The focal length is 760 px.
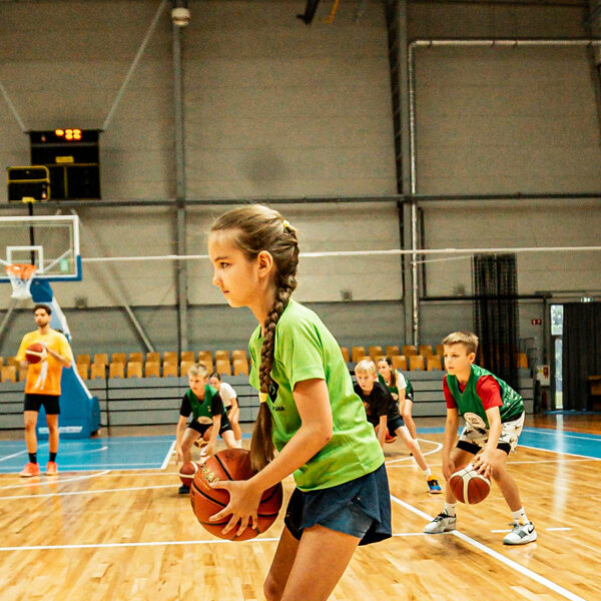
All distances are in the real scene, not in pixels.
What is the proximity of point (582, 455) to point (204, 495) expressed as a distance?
8.36 metres

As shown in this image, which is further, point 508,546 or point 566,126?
point 566,126

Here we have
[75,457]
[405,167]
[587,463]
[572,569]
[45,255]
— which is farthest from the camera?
[405,167]

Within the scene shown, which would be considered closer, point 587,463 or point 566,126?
point 587,463

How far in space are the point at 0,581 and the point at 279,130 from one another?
14070 mm

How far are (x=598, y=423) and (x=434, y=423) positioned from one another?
119 inches

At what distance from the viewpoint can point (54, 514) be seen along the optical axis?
20.3 feet

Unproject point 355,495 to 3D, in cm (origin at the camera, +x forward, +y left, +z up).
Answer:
(190, -14, -49)

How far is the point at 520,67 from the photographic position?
1770 cm

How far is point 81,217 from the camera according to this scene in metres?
16.7

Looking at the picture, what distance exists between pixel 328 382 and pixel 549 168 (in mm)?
16951

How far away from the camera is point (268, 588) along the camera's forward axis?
208cm

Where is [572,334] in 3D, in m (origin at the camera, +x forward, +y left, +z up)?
(17.59, -6.31, -0.78)

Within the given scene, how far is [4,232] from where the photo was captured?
13.9 metres

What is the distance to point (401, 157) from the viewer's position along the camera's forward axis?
1689 cm

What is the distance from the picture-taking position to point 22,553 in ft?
15.8

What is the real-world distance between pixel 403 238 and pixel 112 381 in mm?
7064

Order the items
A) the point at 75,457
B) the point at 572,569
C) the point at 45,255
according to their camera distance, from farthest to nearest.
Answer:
1. the point at 45,255
2. the point at 75,457
3. the point at 572,569

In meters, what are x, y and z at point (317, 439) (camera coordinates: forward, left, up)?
(1.78, -0.04, -0.33)

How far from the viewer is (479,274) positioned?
16562 mm

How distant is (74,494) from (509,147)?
1353 cm

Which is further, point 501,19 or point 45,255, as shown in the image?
point 501,19

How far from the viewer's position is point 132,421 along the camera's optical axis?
15438mm
